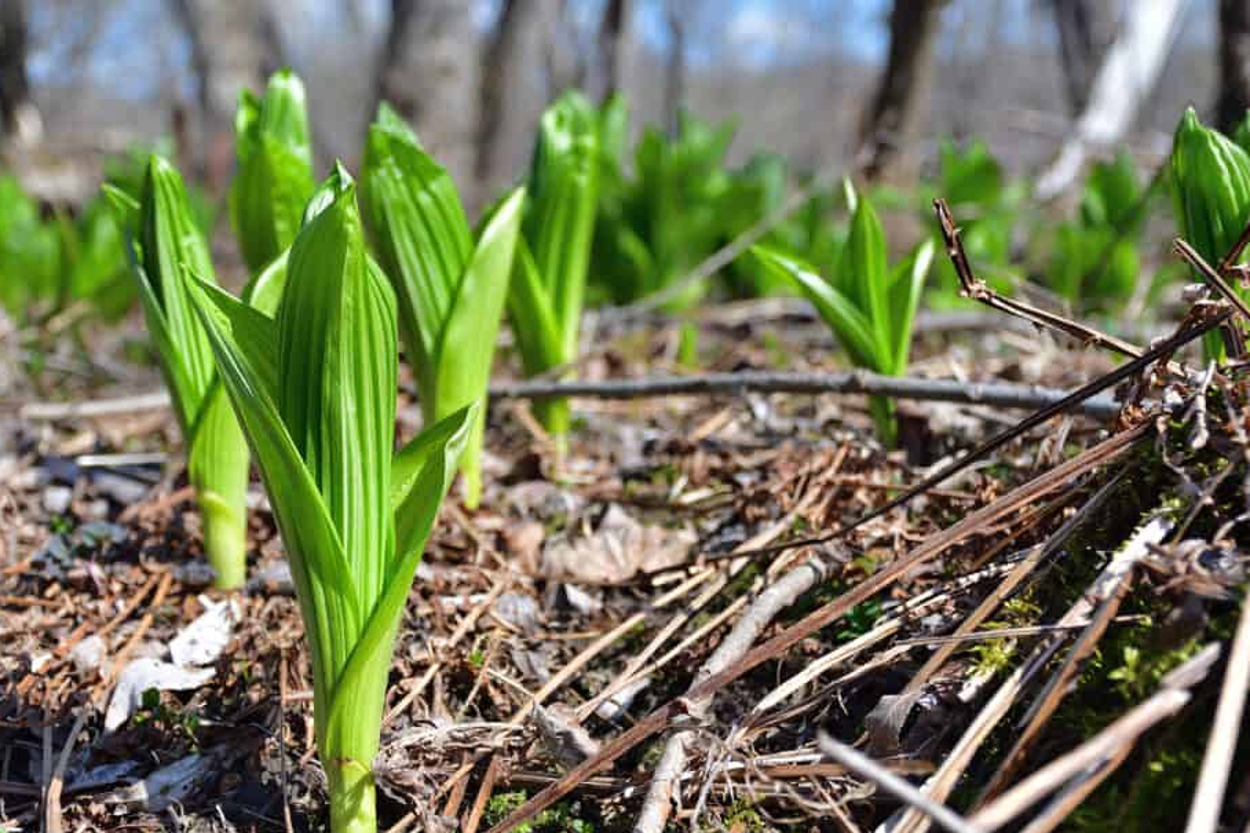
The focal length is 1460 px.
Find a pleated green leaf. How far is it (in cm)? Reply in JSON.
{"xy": [343, 377], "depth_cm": 43.3}
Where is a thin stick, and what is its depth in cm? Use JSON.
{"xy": [819, 621], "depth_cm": 47.0}
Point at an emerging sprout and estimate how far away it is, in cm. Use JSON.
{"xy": [335, 477], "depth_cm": 44.3}
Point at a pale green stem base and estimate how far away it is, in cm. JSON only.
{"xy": [350, 811], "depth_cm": 46.2}
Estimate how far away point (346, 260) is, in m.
0.414
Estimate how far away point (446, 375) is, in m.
0.618
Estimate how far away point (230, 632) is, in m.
0.585
